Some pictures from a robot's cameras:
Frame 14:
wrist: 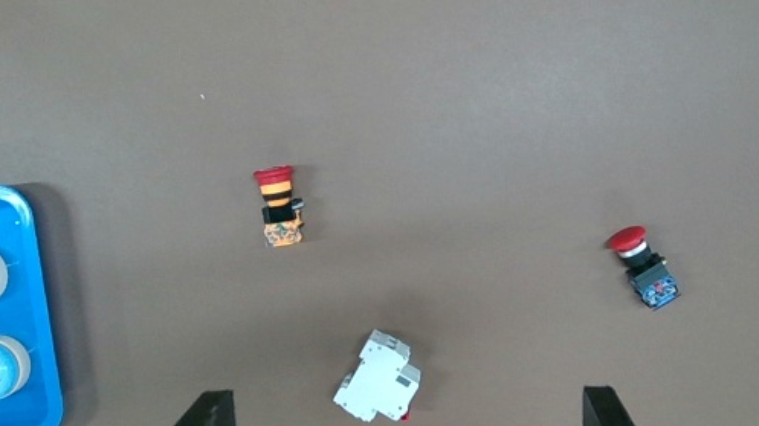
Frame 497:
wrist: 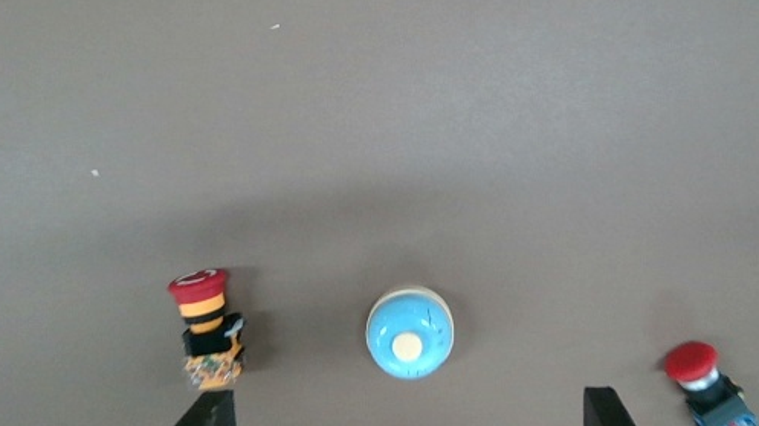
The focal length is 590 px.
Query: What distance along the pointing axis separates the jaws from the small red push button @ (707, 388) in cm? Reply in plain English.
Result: The forward offset of the small red push button @ (707, 388) from the gripper's fingertips along the gripper's pointing direction is 23.9 centimetres.
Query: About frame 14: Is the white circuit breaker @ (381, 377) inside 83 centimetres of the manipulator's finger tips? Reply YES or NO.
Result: YES
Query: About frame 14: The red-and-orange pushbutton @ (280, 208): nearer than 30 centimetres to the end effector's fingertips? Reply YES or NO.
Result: NO
